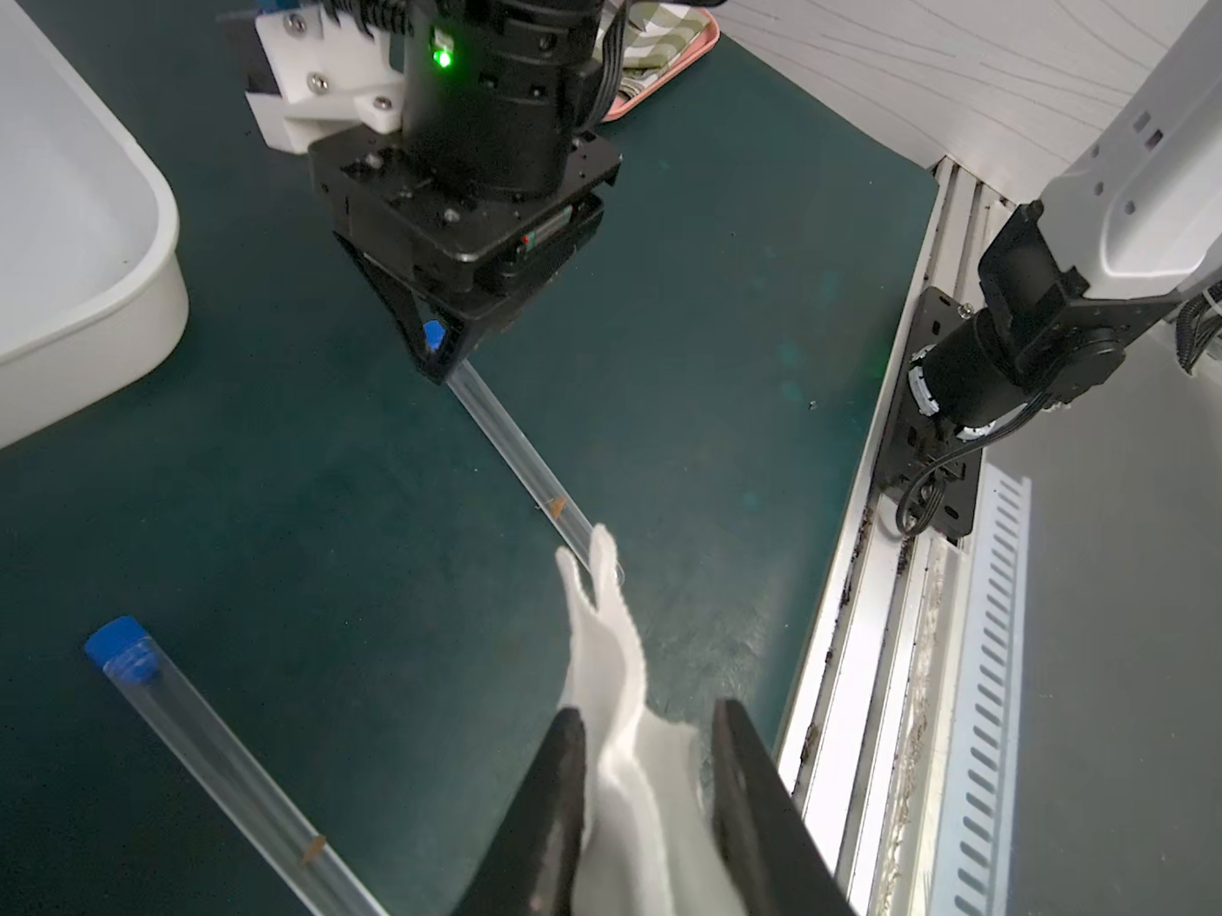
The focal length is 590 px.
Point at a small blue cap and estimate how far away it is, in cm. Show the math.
Pixel: (123, 651)
Endpoints: (102, 627), (151, 680)
Size in pixels = √((151 − 102)² + (680 − 627)²) = 72 px
Physical size ≈ 2.5 cm
Distance from the camera = focal length × physical size / size in pixels = 590 × 2.5 / 72 = 20.5 cm
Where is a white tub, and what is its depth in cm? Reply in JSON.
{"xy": [42, 197], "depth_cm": 27.8}
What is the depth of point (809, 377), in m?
0.401
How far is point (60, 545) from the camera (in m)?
0.223
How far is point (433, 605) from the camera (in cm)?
25.8
